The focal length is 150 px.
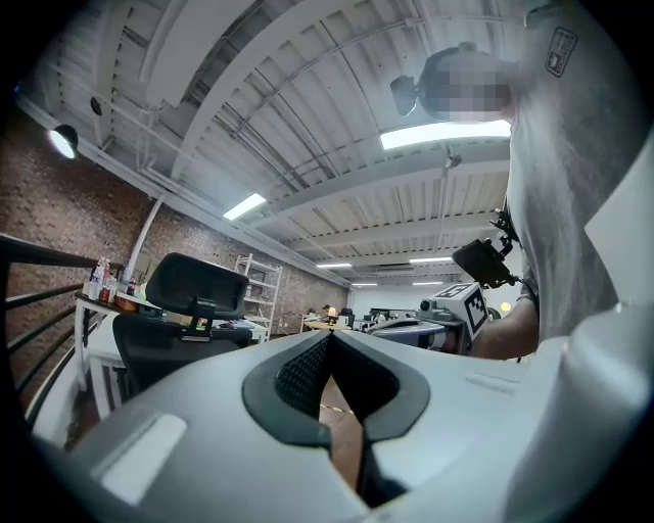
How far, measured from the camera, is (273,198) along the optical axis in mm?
2865

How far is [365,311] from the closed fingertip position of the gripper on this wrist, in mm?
5510

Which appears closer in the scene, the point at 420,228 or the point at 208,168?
the point at 208,168

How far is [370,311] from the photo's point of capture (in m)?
5.072

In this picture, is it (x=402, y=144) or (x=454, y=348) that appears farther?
(x=402, y=144)

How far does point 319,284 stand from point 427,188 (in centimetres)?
490.4

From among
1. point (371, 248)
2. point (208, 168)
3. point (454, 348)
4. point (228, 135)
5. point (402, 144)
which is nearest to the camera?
point (454, 348)

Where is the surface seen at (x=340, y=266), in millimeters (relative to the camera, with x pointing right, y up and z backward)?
(394, -215, -4629)

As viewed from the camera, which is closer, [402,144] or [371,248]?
[402,144]

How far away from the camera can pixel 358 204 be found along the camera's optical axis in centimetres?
277.5

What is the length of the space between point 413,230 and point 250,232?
12.481 feet

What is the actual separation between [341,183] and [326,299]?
492.4cm

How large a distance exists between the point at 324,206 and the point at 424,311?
117.43 inches

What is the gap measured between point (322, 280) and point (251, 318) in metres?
3.338

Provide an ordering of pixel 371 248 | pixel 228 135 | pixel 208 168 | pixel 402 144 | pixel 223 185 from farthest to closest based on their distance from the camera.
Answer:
pixel 371 248 → pixel 223 185 → pixel 208 168 → pixel 228 135 → pixel 402 144

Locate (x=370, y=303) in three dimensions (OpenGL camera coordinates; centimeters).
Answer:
(148.3, -156.6, -513.6)

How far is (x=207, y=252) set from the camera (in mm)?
2904

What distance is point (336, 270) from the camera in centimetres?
531.6

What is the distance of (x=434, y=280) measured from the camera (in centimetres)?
450.1

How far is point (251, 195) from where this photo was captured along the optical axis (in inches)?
75.78

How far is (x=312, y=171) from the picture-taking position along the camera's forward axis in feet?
7.058

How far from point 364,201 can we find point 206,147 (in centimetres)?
278.4

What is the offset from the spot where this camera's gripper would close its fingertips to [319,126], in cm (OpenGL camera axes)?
(-10.6, 160.5, -135.3)

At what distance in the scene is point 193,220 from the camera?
2.649m

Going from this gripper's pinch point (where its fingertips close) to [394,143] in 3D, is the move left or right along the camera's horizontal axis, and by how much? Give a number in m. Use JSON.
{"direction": "right", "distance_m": 0.555}

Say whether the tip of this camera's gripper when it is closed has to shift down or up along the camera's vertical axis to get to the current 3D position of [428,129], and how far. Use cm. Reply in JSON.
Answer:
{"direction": "up", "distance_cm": 106.0}

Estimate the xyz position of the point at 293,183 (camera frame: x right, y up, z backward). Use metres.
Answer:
(-0.579, 1.292, -2.436)
